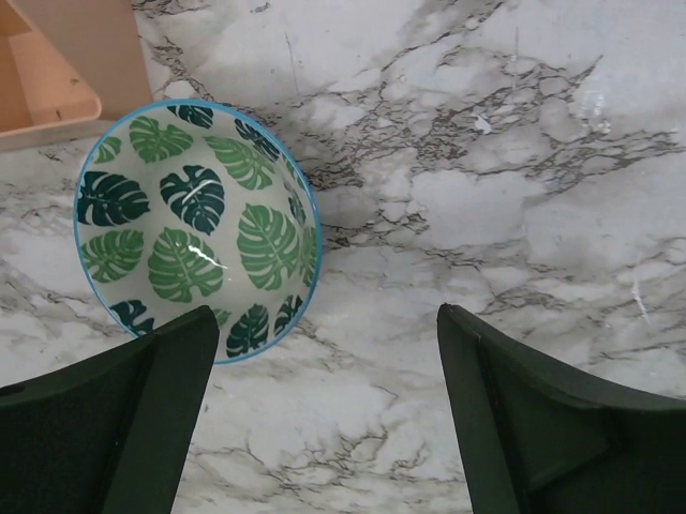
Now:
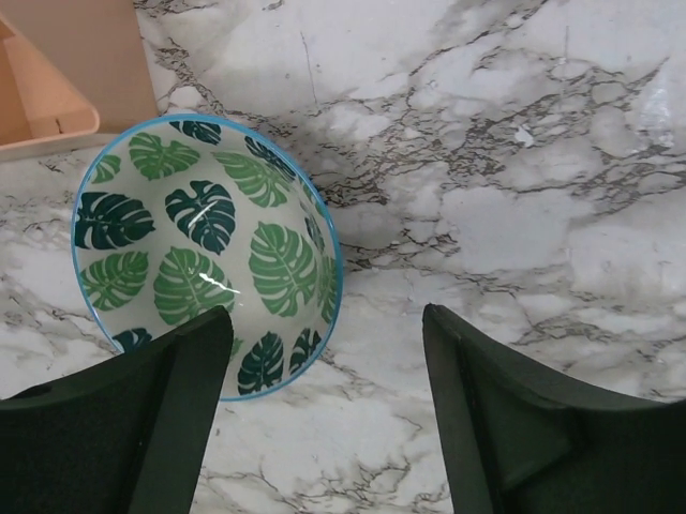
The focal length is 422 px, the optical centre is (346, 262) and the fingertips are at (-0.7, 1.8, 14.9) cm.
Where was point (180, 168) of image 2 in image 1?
[175, 152]
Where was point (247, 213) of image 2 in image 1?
[235, 196]
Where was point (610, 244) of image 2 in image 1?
[560, 220]
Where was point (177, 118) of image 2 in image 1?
[174, 103]
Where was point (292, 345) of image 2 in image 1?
[276, 311]
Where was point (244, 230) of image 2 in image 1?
[233, 212]
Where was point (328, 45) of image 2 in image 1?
[309, 44]
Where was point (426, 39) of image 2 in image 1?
[395, 38]
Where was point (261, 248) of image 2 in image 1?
[248, 228]
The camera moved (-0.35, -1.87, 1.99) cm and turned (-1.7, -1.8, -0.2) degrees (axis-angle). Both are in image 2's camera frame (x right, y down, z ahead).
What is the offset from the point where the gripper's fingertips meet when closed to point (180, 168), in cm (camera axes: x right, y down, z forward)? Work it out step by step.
Match in image 1: (175, 152)
Lens distortion: small
Without the rotation = (175, 152) rotated by (1.7, 1.8, 0.2) degrees = (189, 139)
Shift in y = 139 - 168 = -29 px
Pixels from centre = 139 - 262 = -123 px
Depth = (focal length · move down - pixels from centre · move ahead) / shift = (422 · (-1.87) - (-123) · 1.99) / (-29) = (-789.14 - (-244.77)) / (-29) = -544.37 / (-29) = 18.8 cm
Right of the camera = (x - centre x) · depth / focal length = (180 - 346) · 18.8 / 422 = -7.4 cm
Down from the camera = (y - centre y) · depth / focal length = (168 - 262) · 18.8 / 422 = -4.2 cm
Offset = (right, down, depth) - fingertips = (-7.4, -4.2, 18.8) - (-0.7, 1.8, 14.9) = (-6.7, -6.0, 3.9) cm
Between the fingers? no
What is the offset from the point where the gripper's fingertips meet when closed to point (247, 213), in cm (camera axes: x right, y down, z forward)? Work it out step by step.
Match in image 1: (235, 196)
Lens distortion: small
Without the rotation = (235, 196) rotated by (1.7, 1.8, 0.2) degrees = (249, 183)
Shift in y = 183 - 213 = -30 px
Pixels from centre = 183 - 262 = -79 px
Depth = (focal length · move down - pixels from centre · move ahead) / shift = (422 · (-1.87) - (-79) · 1.99) / (-30) = (-789.14 - (-157.21)) / (-30) = -631.93 / (-30) = 21.1 cm
Right of the camera = (x - centre x) · depth / focal length = (247 - 346) · 21.1 / 422 = -5.0 cm
Down from the camera = (y - centre y) · depth / focal length = (213 - 262) · 21.1 / 422 = -2.5 cm
Offset = (right, down, depth) - fingertips = (-5.0, -2.5, 21.1) - (-0.7, 1.8, 14.9) = (-4.3, -4.3, 6.2) cm
Between the fingers? no
